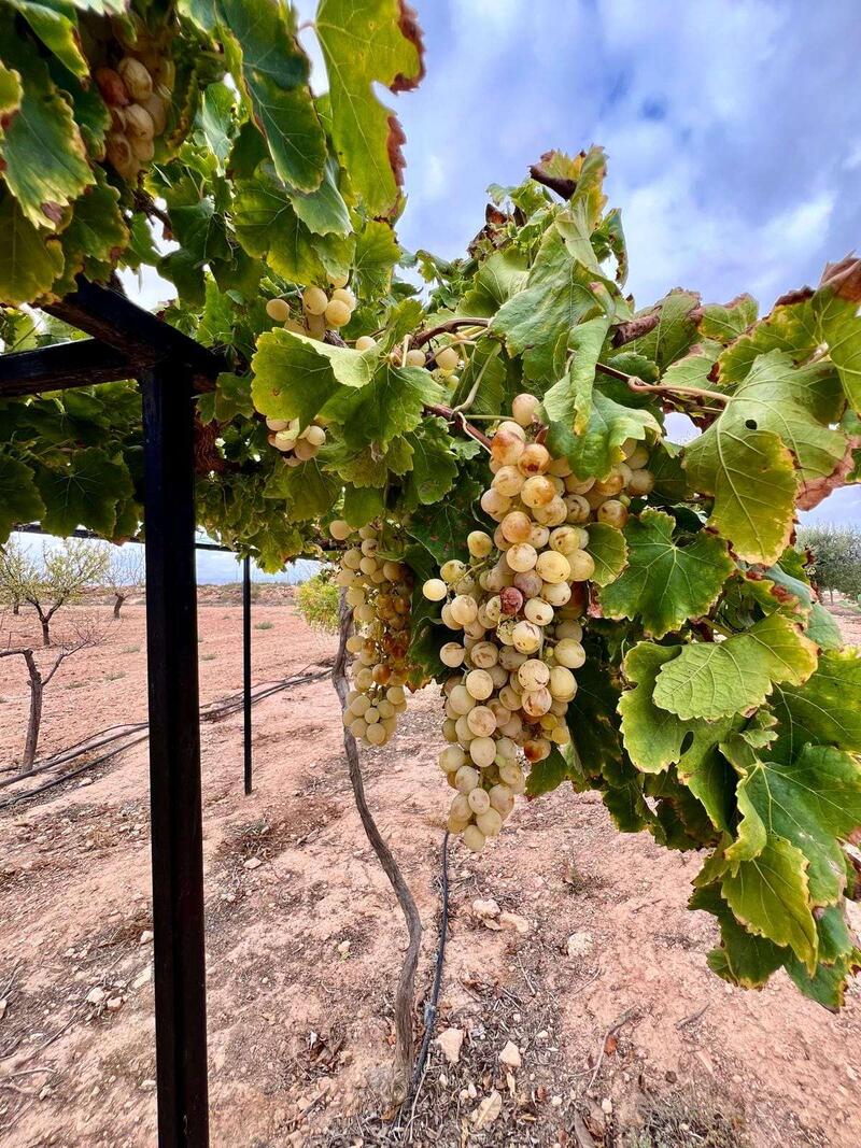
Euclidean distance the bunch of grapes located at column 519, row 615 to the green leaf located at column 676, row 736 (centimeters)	11.6
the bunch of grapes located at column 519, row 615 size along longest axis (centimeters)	28.5
